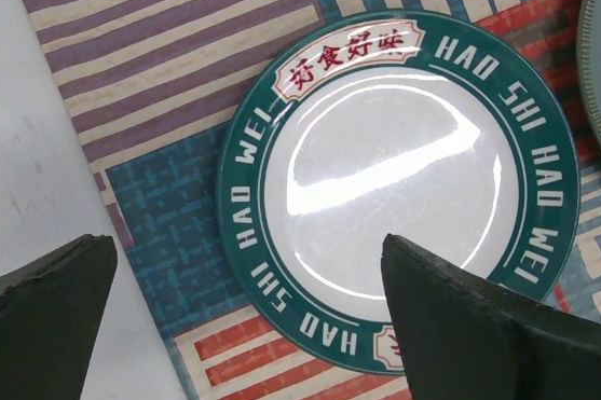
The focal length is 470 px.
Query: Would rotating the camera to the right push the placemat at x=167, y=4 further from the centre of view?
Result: Yes
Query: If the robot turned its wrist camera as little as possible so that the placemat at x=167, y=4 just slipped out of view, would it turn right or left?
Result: Right
